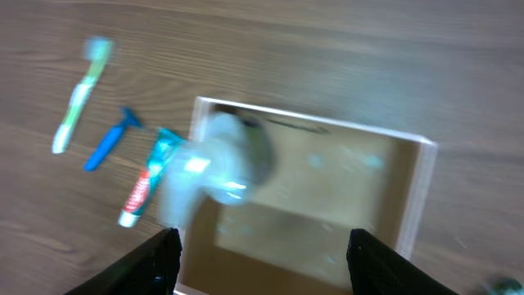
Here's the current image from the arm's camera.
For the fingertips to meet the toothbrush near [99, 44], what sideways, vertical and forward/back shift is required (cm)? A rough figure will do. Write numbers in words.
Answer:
left: twenty-three centimetres, up: five centimetres, forward: thirty-three centimetres
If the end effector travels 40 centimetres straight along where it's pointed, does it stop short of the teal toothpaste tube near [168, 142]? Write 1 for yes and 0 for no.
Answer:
0
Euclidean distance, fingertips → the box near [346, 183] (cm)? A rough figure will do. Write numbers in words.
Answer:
twenty-three centimetres
